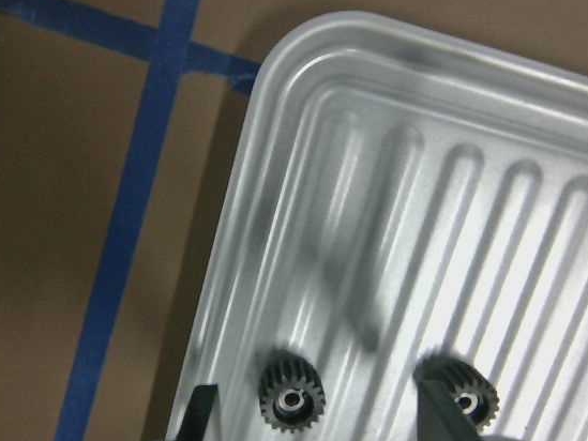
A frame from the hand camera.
If you stretched a string from the spot at 305,125 straight to the spot at 358,280, how long would it be?
A. 117 millimeters
B. 53 millimeters
Answer: B
distance from the spot at 212,88 to the spot at 279,146?
A. 48 millimeters
B. 8 millimeters
C. 15 millimeters
D. 27 millimeters
Answer: D
What distance is the spot at 358,280 from the camera at?
A. 728 millimeters
B. 347 millimeters
C. 165 millimeters
Answer: C
Does the spot at 279,146 lie beyond 200 millimeters of the camera?
A. No
B. Yes
Answer: A
Tell me the distance from the viewpoint to the spot at 467,168.
A. 339 millimeters
B. 160 millimeters
Answer: B
Distance of the spot at 467,168 relative to the spot at 400,361?
A. 68 millimeters
B. 32 millimeters
Answer: A
How much distance separates the camera from the spot at 85,346?
A. 58 millimeters
B. 164 millimeters
C. 275 millimeters
D. 98 millimeters
Answer: B
Camera distance of the spot at 212,88?
A. 652 millimeters
B. 152 millimeters
C. 246 millimeters
D. 401 millimeters
Answer: B
